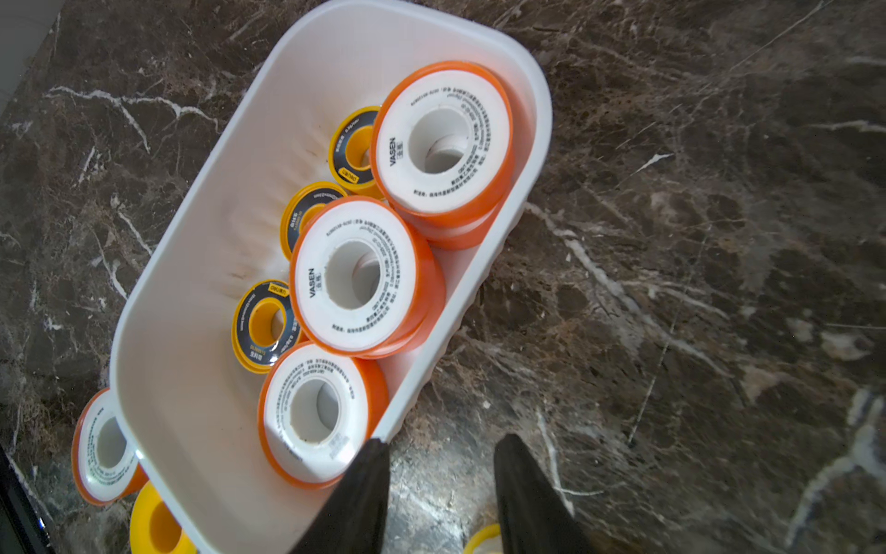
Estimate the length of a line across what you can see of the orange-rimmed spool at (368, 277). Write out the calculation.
Actual span: about 6.9 cm
Opposite edges: (322, 347), (405, 223)
Span in pixels = sqrt((405 - 322)^2 + (347 - 223)^2) = 149 px
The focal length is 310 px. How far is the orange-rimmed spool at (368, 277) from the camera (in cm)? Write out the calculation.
Depth = focal length * actual span / span in pixels = 310 * 6.9 / 149 = 14.4 cm
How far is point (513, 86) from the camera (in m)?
0.139
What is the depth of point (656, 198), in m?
0.166
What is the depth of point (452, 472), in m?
0.171
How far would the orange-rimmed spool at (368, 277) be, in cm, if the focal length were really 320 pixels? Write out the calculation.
Depth = focal length * actual span / span in pixels = 320 * 6.9 / 149 = 14.8 cm
